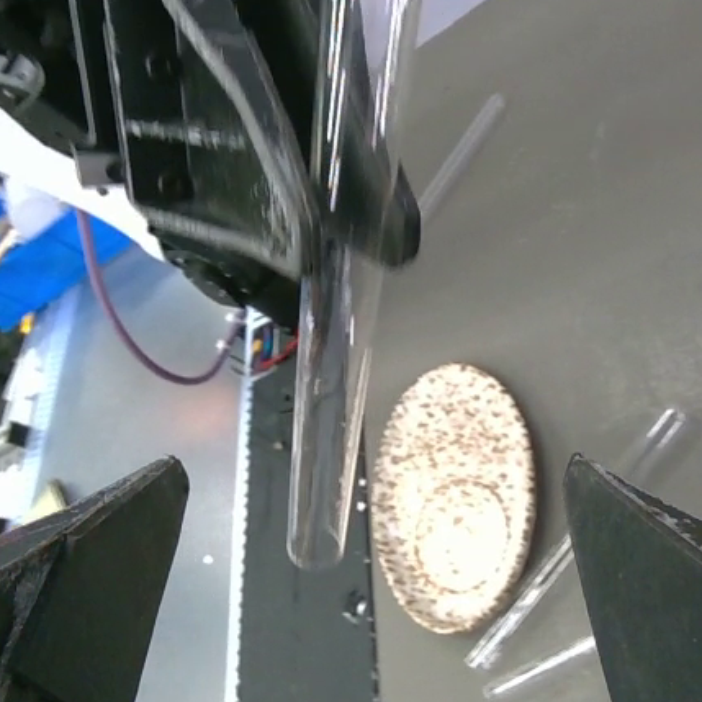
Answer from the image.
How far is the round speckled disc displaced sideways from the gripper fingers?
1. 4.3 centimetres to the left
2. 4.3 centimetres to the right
2. 4.3 centimetres to the right

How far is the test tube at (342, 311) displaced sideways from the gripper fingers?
0.6 centimetres to the left

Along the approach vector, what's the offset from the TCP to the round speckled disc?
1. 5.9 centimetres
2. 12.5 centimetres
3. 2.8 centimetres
2. 12.5 centimetres

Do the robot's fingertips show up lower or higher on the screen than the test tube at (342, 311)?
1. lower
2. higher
1. lower

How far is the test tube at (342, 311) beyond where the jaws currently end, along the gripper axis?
1.5 centimetres

